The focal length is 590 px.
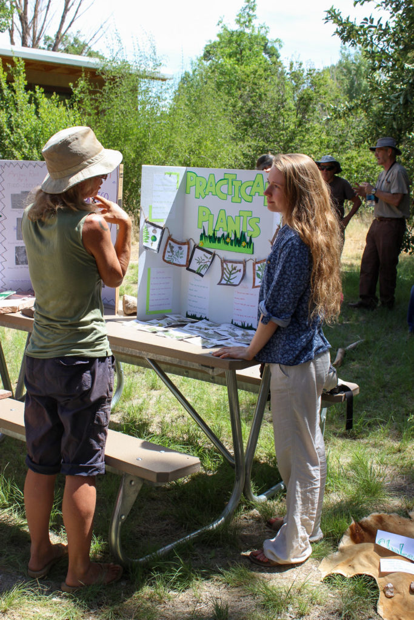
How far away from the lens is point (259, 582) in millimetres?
2375

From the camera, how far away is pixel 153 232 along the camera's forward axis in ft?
10.7

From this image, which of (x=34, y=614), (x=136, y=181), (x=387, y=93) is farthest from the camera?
(x=136, y=181)

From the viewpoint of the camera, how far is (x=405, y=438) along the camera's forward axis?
3770 millimetres

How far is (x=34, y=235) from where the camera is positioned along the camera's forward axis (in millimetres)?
2090

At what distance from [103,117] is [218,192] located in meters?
9.16

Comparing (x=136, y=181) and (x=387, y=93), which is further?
(x=136, y=181)

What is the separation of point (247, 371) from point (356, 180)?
442 inches

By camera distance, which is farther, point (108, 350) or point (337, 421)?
point (337, 421)

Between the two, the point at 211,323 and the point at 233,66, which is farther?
the point at 233,66

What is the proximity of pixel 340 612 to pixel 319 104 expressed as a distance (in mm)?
14855

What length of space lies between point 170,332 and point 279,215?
32.5 inches

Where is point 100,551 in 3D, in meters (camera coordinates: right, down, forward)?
(-0.47, 1.07, 2.60)

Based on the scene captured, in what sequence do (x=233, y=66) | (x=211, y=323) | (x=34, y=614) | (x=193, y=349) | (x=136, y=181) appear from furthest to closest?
1. (x=233, y=66)
2. (x=136, y=181)
3. (x=211, y=323)
4. (x=193, y=349)
5. (x=34, y=614)

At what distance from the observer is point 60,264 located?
206cm

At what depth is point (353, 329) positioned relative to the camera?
246 inches

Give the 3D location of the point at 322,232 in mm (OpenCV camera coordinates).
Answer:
(458, -306, 2320)

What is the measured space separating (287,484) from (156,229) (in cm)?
153

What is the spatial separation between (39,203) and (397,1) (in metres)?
6.12

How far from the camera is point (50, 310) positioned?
2.14 m

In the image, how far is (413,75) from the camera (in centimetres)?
644

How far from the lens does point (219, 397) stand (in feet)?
14.7

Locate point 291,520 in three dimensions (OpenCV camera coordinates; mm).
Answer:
(356, 883, 2457)
